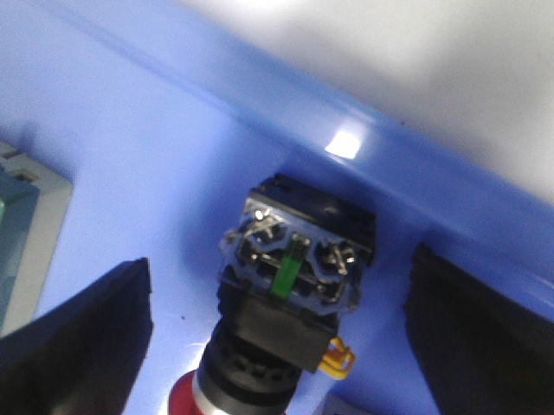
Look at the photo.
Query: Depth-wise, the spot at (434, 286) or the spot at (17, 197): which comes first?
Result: The spot at (434, 286)
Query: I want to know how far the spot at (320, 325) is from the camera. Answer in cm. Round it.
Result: Approx. 11 centimetres
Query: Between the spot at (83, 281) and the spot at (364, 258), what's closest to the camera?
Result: The spot at (364, 258)
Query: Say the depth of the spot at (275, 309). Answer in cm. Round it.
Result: Approx. 11 centimetres
